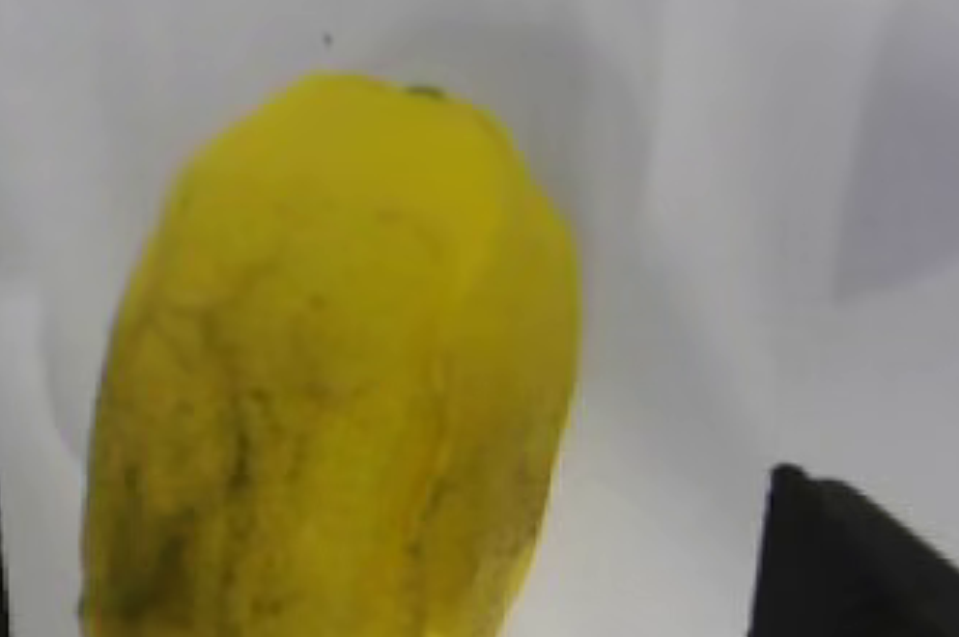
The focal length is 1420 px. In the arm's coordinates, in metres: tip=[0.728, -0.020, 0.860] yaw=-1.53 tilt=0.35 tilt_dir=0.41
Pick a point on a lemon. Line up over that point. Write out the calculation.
Lemon: pixel (328, 432)
Spot straight below the gripper: (372, 581)
Error right in the picture ≈ -0.003 m
Error up in the picture ≈ 0.014 m
Picture right, in the arm's axes = (cos(yaw), sin(yaw)) = (cos(-1.53), sin(-1.53)) = (0.041, -0.999)
Picture up, in the arm's axes = (-sin(yaw), cos(yaw)) = (0.999, 0.041)
Move = error right × picture right + error up × picture up = -0.003 × (0.041, -0.999) + 0.014 × (0.999, 0.041) = (0.014, 0.004) m
Target = tip + move = (0.728, -0.020) + (0.014, 0.004) = (0.742, -0.016) m
Distance to move = √(0.014² + 0.004²) = 0.015 m
Lined up before moving (within 0.02 m)? 0.015 < 0.02, so yes
